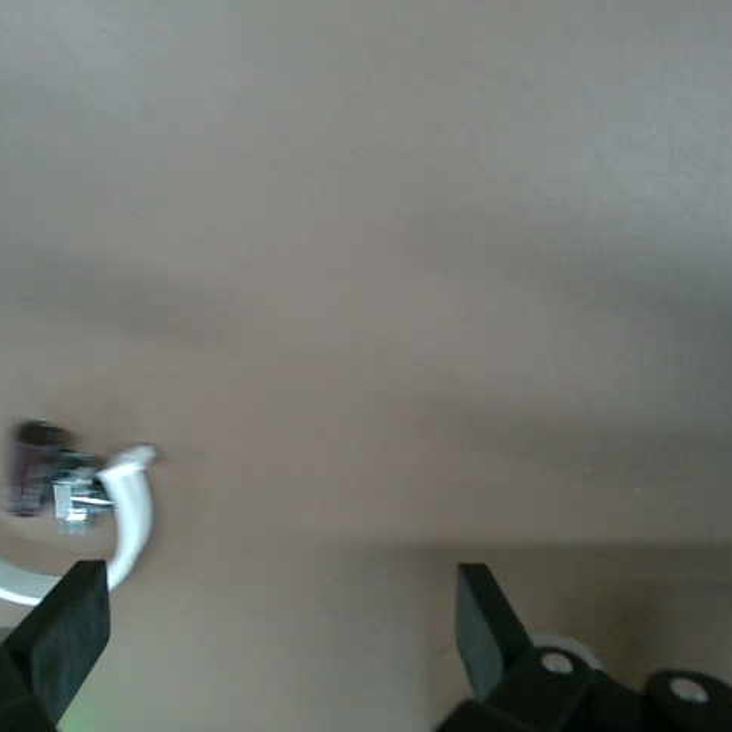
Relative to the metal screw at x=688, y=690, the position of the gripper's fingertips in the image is higher.
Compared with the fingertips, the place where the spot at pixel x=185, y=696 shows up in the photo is lower.
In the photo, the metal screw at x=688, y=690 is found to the right of the gripper.
